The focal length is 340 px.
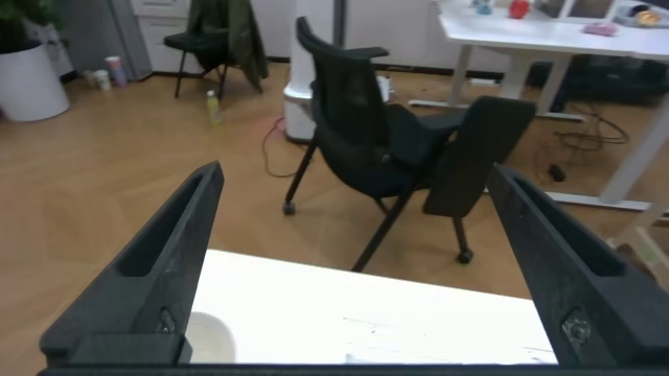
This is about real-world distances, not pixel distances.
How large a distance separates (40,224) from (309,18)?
4.885 feet

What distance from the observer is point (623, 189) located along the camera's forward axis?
4.855ft

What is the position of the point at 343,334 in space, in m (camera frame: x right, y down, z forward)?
(0.013, 0.137, 0.313)

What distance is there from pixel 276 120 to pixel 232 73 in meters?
0.945

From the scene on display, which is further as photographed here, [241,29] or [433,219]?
[241,29]

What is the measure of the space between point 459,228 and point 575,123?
169.8 centimetres

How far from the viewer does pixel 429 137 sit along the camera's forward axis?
0.972 metres

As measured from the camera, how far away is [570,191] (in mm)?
1662

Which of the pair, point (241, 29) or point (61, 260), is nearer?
point (61, 260)

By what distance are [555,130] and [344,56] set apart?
2039 millimetres

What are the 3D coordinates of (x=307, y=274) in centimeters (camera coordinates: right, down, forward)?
(-2.3, 9.5, 36.8)

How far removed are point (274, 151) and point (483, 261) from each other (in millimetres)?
1177

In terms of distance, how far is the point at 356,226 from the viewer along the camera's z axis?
1.436m

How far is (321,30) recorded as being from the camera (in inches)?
63.33

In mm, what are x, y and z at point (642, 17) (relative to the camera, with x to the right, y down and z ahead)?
(1274, -692, 1365)

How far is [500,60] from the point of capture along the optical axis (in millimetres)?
2805

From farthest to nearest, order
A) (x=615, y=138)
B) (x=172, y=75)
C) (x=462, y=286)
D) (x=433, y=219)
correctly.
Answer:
(x=172, y=75) > (x=615, y=138) > (x=433, y=219) > (x=462, y=286)

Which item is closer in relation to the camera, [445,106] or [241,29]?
[241,29]

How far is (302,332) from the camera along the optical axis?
0.313 meters

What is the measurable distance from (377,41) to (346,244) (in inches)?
85.12

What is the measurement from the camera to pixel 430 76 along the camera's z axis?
114.41 inches

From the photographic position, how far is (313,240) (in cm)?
136.4

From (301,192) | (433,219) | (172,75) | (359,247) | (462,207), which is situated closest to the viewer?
(462,207)
